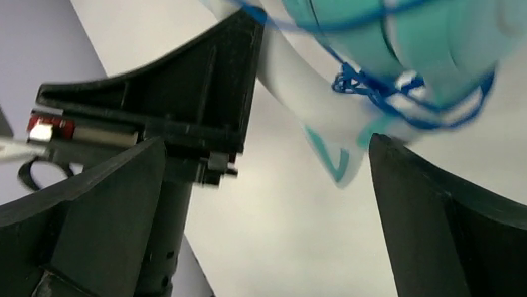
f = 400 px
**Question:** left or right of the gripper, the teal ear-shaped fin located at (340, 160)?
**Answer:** right

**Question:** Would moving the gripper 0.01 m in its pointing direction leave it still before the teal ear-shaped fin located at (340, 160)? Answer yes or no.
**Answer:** yes

